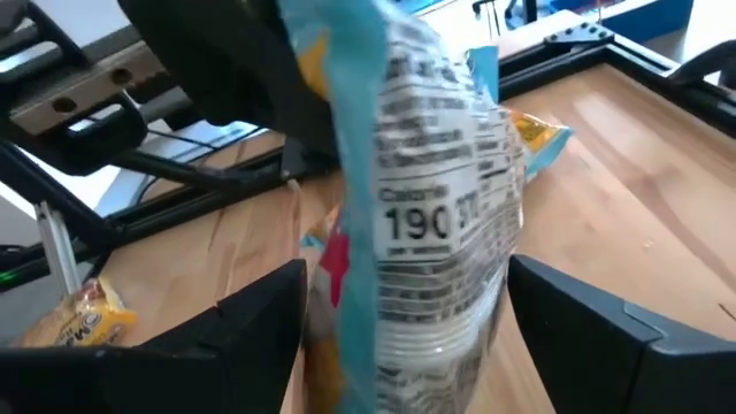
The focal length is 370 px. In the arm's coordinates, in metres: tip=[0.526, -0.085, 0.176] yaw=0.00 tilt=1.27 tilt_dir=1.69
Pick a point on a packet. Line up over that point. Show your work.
Packet: at (431, 207)
Spot straight below the gripper: (411, 270)
Error right in the picture ≈ 0.013 m
Error up in the picture ≈ -0.025 m (measured in the arm's xy plane; from this camera angle, the point appears above the landing spot)
Picture right, in the arm's axes = (cos(yaw), sin(yaw)) = (cos(0.00), sin(0.00)) = (1.000, 0.000)
Picture up, in the arm's axes = (-sin(yaw), cos(yaw)) = (0.000, 1.000)
Move = error right × picture right + error up × picture up = 0.013 × (1.000, 0.000) + (-0.025) × (0.000, 1.000) = (0.013, -0.025) m
Target = tip + move = (0.526, -0.085) + (0.013, -0.025) = (0.539, -0.110) m
Length of the move = √(0.013² + (-0.025)²) = 0.028 m
Lined up before the move (within 0.02 m)? 0.028 ≥ 0.02, so no
